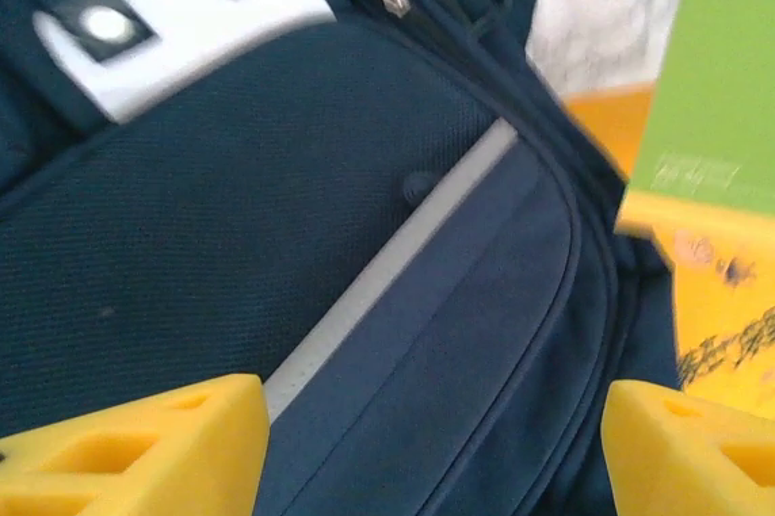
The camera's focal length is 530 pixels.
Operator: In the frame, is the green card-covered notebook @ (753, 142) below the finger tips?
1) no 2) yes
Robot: 1)
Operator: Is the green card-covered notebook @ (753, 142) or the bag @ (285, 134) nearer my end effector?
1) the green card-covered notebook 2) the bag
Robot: 2)
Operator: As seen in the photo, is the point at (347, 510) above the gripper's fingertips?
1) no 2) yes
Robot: 1)
